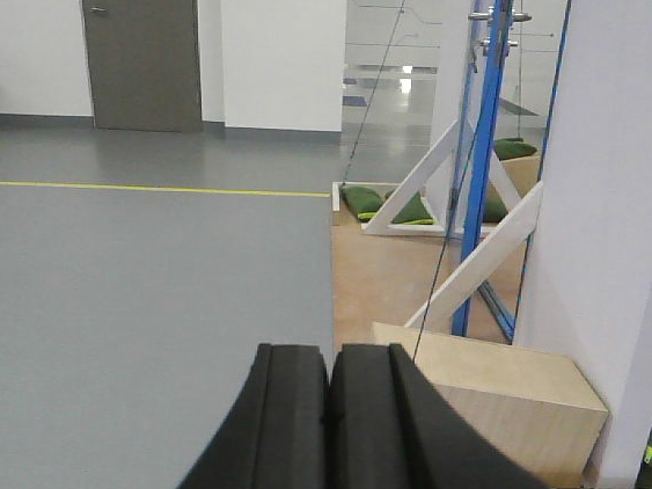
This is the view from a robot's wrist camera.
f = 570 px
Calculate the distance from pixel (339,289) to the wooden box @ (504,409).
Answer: About 1.1 metres
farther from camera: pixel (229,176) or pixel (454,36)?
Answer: Pixel (229,176)
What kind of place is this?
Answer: It is a large indoor space with white walls and a smooth grey floor with a yellow line across it.
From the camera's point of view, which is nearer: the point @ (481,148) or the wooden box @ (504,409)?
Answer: The wooden box
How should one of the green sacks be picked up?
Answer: Grip it firmly by the fabric and lift it with support from below, in case it is heavy.
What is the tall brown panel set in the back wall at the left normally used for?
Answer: Going in and out of a room
